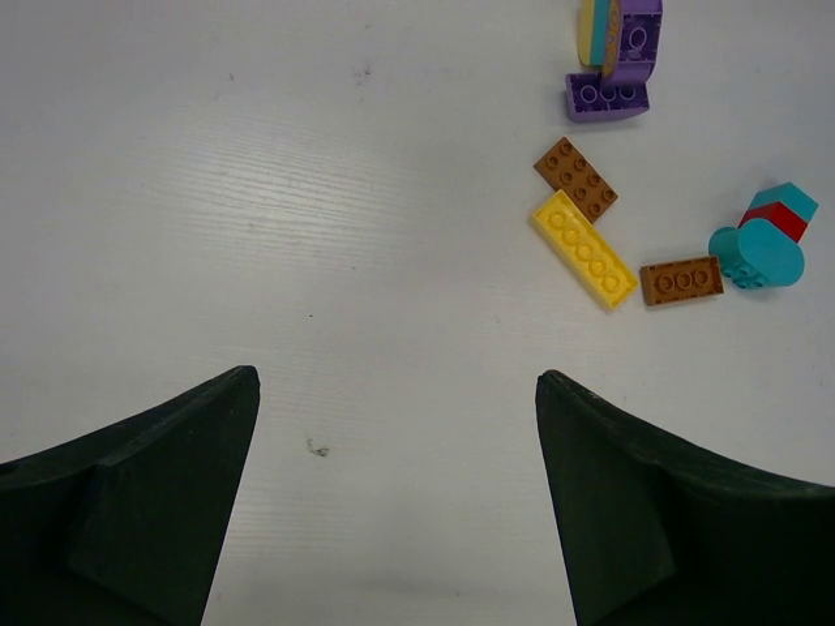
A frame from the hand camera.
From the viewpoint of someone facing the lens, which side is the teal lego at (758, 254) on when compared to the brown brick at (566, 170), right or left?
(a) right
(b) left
b
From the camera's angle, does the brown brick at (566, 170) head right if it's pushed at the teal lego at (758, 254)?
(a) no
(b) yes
b
